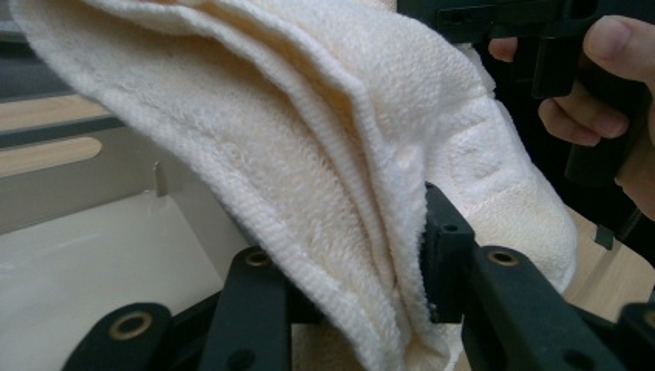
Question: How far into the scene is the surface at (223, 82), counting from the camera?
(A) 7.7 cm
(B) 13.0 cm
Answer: (A) 7.7 cm

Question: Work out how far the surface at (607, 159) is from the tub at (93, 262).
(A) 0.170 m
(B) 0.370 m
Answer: (B) 0.370 m

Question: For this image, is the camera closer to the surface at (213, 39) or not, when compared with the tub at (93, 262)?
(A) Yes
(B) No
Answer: (A) Yes

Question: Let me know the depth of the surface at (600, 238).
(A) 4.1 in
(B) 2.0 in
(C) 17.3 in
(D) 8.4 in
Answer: (C) 17.3 in

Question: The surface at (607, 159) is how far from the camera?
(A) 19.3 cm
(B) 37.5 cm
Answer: (A) 19.3 cm

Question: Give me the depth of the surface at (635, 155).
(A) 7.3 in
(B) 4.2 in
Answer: (A) 7.3 in

